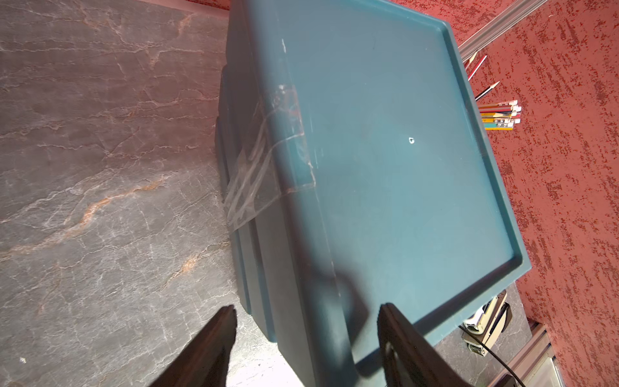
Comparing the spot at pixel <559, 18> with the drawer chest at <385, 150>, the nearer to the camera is the drawer chest at <385, 150>.
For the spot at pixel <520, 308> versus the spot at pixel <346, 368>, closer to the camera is the spot at pixel <346, 368>.
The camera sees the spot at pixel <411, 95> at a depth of 15.3 cm.
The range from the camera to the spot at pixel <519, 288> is 60.6 cm.
